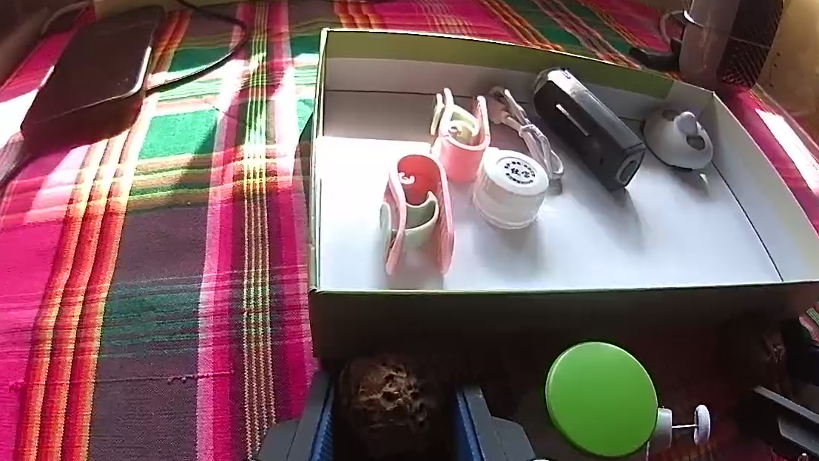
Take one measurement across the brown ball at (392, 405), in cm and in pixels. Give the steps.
Actual span ≈ 2.6 cm
Opposite edges: (392, 354), (392, 454)
Apparent span = 454 − 354 = 100 px
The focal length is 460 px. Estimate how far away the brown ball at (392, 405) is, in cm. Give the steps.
Distance from the camera = focal length × actual span ÷ apparent span = 460 × 2.6 ÷ 100 = 12.0 cm
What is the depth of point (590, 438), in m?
0.097
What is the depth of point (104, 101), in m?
0.185
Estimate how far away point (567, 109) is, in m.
0.195
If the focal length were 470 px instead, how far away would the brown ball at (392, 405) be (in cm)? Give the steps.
Distance from the camera = focal length × actual span ÷ apparent span = 470 × 2.6 ÷ 100 = 12.2 cm
